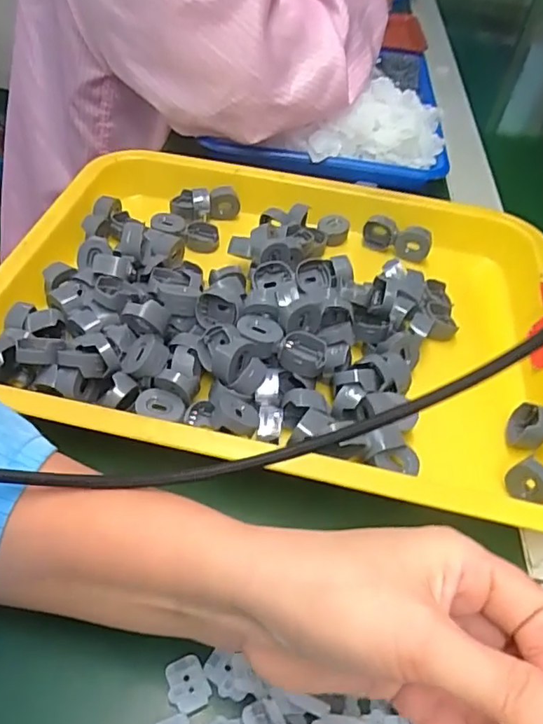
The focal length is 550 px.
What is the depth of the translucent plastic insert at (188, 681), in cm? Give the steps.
Edge pixels: (176, 660), (197, 711)
Actual span ≈ 2.4 cm
Apparent span = √((197 - 176)² + (711 - 660)²) = 55 px
Distance from the camera = focal length × actual span / apparent span = 550 × 2.4 / 55 = 24.0 cm
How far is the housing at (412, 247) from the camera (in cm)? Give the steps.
Edge pixels: (393, 244), (431, 244)
Actual span ≈ 3.2 cm
Apparent span = 431 - 393 = 38 px
Distance from the camera = focal length × actual span / apparent span = 550 × 3.2 / 38 = 46.3 cm
